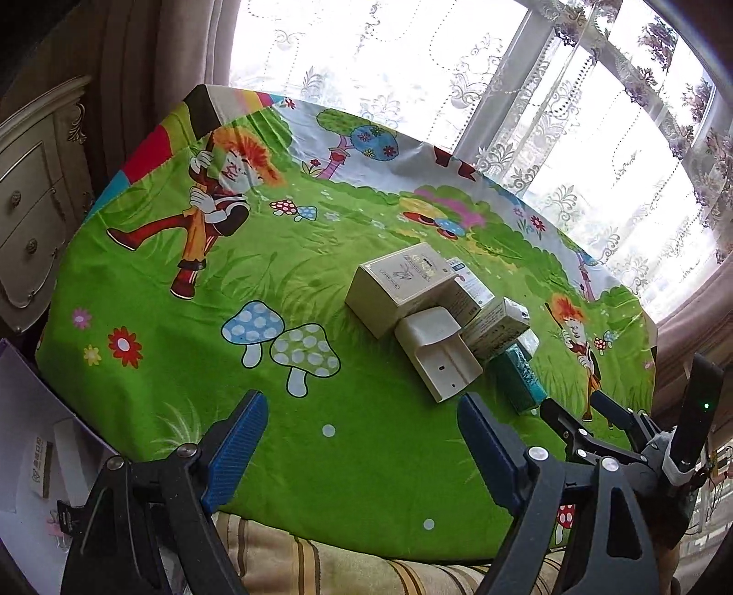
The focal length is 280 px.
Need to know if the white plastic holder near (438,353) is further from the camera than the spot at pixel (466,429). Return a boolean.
true
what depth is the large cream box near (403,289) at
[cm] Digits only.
23.4
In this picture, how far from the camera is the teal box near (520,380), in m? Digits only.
0.250
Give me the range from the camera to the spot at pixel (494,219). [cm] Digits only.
48.9
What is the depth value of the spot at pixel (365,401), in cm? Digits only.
22.1
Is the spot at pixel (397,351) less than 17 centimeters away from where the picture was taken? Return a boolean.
false
